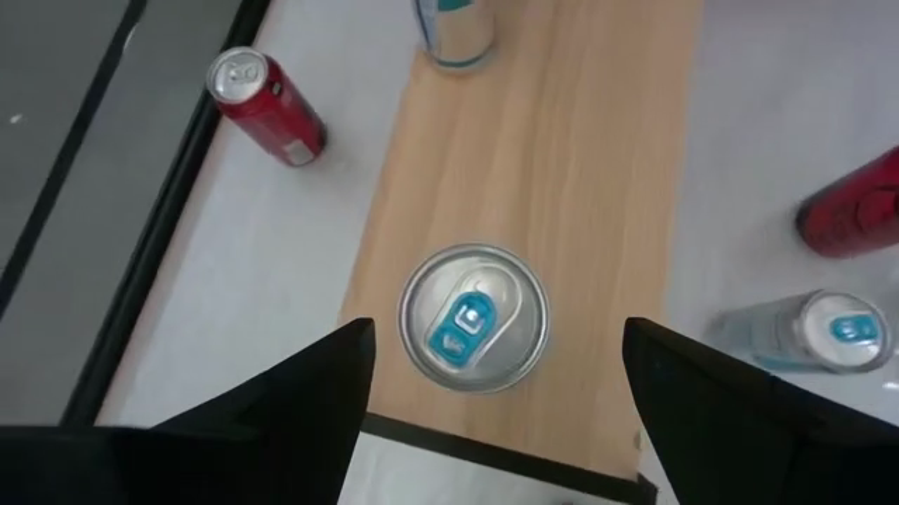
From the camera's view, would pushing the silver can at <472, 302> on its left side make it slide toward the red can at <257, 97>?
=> no
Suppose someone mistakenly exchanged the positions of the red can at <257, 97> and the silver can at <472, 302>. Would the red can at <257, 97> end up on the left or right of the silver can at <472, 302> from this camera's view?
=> right
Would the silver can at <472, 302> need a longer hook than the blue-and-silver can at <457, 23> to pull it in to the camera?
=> no
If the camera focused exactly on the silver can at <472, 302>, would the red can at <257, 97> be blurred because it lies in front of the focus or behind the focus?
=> behind the focus
